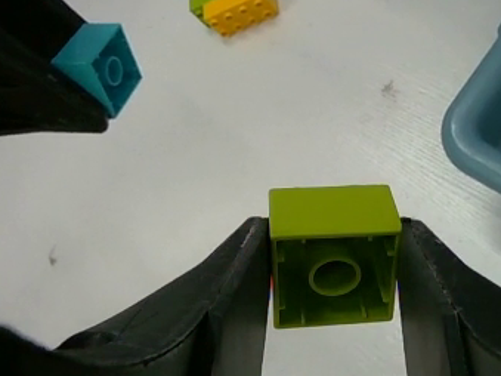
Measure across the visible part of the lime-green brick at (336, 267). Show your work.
True span ≈ 3.5 cm
Edges: (334, 188), (339, 322)
Apparent span = sqrt((339 - 334)^2 + (322 - 188)^2) = 134 px
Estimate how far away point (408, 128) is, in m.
0.446
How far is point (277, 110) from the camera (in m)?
0.507
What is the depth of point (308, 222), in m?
0.139
